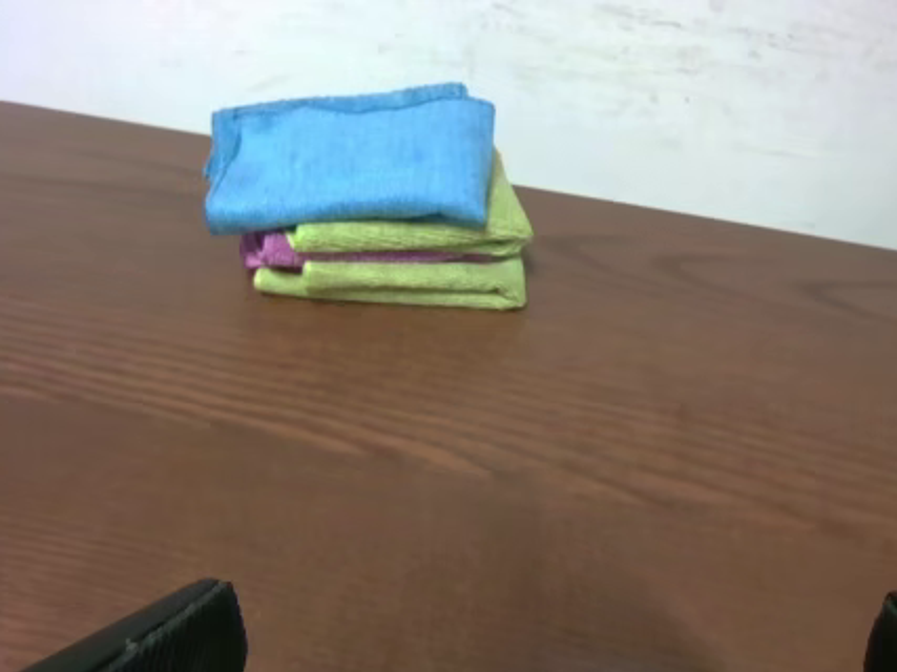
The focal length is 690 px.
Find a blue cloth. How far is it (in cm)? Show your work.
Location: (370, 156)
Opposite edges: (208, 163), (492, 153)
Apparent span = sqrt((492 - 208)**2 + (163 - 153)**2) = 284 px
True span ~ 17.1 cm
Distance from the camera = focal length * true span / apparent span = 690 * 17.1 / 284 = 41.5 cm
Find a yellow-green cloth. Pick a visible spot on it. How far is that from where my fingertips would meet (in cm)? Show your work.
Where the fingertips would meet: pixel (544, 620), depth ~ 9.5 cm
Yellow-green cloth: pixel (442, 284), depth ~ 42.8 cm
Ahead = object depth - fingertip depth = 42.8 - 9.5 = 33.3 cm
Right of the fingertips ~ -6.7 cm
Down from the fingertips ~ -9.3 cm
Distance = sqrt(ahead**2 + right**2 + down**2) = sqrt(33.3**2 + (-6.7)**2 + (-9.3)**2) = 35.2 cm
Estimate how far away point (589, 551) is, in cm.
30.2
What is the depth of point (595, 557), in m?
0.299
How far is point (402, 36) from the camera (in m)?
0.576
